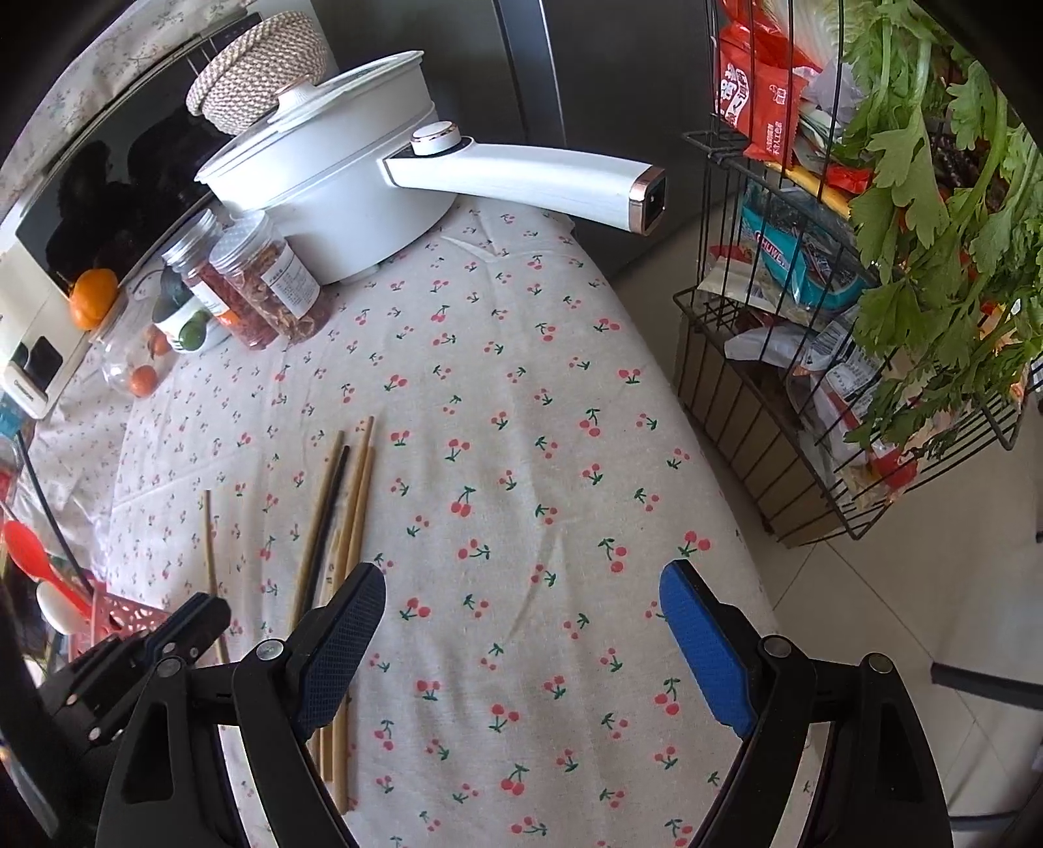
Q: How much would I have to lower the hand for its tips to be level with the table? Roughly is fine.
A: 7 centimetres
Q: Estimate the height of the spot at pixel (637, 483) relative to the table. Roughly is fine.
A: 0 centimetres
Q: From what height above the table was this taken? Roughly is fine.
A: 20 centimetres
